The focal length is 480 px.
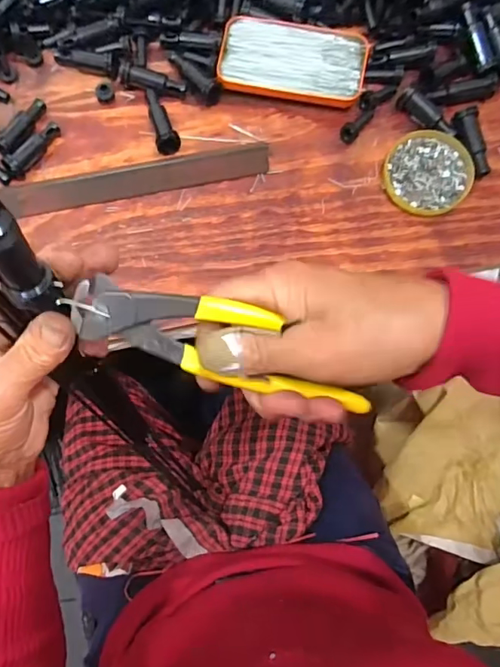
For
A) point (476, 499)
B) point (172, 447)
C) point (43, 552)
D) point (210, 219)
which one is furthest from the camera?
point (476, 499)

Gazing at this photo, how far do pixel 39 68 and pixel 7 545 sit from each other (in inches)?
19.18

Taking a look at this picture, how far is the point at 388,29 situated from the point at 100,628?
2.353 ft

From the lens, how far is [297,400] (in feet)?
0.831

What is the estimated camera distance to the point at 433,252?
0.498 m

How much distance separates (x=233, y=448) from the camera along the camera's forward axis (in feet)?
1.918

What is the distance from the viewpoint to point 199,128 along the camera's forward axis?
0.514 meters

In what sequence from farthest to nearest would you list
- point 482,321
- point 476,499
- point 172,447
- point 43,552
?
point 476,499 → point 172,447 → point 43,552 → point 482,321

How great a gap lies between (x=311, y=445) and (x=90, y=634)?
0.337 m

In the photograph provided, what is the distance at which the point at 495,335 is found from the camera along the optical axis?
22.4cm

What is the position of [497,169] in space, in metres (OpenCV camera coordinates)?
(0.244, -0.160, 0.529)

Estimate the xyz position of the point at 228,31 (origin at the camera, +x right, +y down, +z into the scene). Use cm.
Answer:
(-2.7, -30.6, 52.9)

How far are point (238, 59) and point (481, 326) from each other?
0.425m

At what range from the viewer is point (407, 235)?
1.653ft

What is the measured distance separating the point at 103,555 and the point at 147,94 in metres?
0.501

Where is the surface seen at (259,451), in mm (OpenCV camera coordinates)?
(8, 144, 566)

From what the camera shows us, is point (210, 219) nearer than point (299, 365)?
No

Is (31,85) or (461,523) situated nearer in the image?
(31,85)

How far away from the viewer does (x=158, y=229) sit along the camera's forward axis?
1.583 feet

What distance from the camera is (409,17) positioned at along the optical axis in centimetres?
53.9

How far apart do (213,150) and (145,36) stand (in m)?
0.149

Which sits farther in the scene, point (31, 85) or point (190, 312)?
point (31, 85)

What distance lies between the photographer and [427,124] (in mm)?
526
